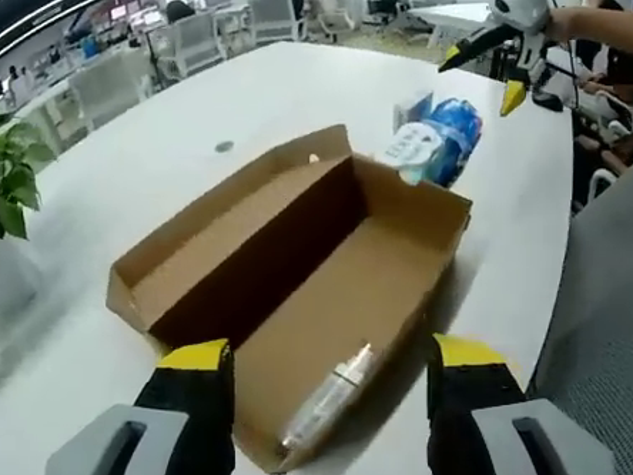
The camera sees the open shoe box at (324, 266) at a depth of 13.8 inches.
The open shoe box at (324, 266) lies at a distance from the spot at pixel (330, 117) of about 14.4 inches.
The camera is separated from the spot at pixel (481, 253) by 13.3 inches.
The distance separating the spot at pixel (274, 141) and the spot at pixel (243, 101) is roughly 9.6 inches.
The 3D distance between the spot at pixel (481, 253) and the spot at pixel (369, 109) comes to 15.9 inches.
